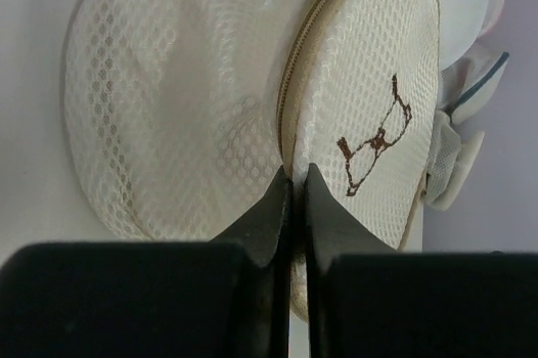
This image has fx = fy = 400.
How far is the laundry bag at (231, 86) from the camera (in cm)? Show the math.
True size ≈ 17.6 cm
Edges: (66, 81), (437, 94)
Apparent size = √((437 − 66)² + (94 − 81)²) = 371 px
Depth = focal length × true size / apparent size = 400 × 17.6 / 371 = 19.0 cm
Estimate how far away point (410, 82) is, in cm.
18.6
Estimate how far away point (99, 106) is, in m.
0.168
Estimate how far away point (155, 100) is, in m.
0.179
